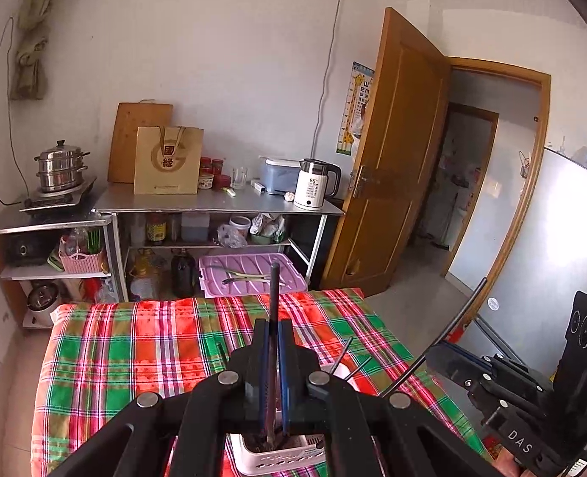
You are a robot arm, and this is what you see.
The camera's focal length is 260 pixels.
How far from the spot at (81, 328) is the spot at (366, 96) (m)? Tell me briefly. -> The spot at (81, 328) lies at a distance from the spot at (366, 96) of about 1.959 metres.
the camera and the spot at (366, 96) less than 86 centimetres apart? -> no
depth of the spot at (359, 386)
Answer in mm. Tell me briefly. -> Along the camera's viewing axis, the spot at (359, 386) is 429 millimetres out.
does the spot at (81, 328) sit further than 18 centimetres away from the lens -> yes
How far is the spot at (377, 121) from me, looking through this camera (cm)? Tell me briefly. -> The camera sees the spot at (377, 121) at a depth of 121.8 centimetres.
